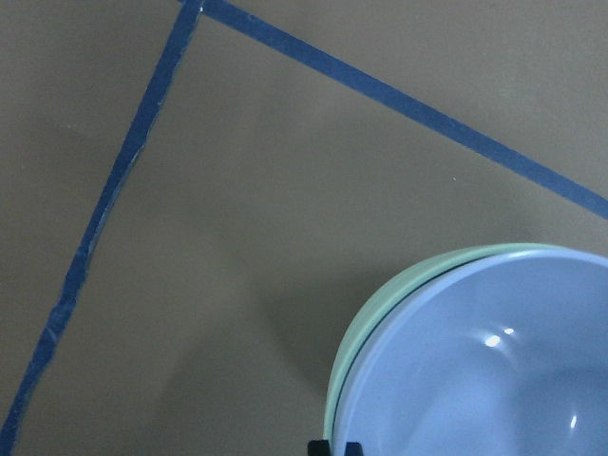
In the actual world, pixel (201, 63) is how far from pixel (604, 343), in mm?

225mm

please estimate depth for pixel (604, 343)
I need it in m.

0.193m

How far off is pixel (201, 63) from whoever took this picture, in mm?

214mm

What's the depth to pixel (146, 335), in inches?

8.9in

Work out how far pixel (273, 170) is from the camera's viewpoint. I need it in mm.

223mm

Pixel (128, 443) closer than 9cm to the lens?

no

